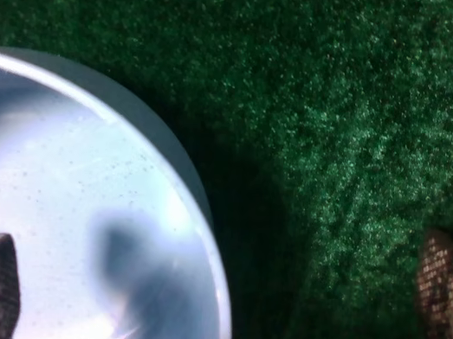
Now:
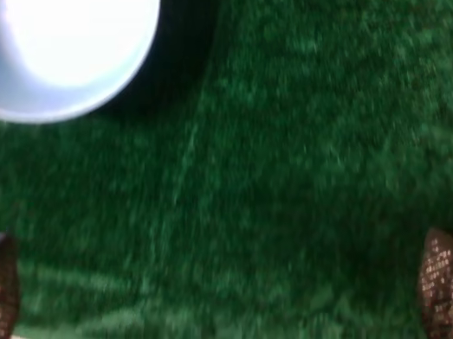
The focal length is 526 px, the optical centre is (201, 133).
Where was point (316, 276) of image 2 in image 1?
out of view
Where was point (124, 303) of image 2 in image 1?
out of view
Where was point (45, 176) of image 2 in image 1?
out of view
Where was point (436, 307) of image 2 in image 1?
on the gripper
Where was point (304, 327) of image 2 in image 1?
out of view
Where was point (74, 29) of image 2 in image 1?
[54, 285]
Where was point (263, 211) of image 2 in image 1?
out of view
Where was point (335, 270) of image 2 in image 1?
out of view
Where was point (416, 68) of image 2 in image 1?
out of view
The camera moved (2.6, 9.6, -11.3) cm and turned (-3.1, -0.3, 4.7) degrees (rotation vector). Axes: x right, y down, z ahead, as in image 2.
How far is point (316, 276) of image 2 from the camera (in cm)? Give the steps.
In image 1: out of view, so can't triangulate
Estimated depth ≈ 32.4 cm
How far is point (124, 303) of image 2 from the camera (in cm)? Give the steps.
In image 1: out of view, so can't triangulate
Estimated depth ≈ 32.5 cm
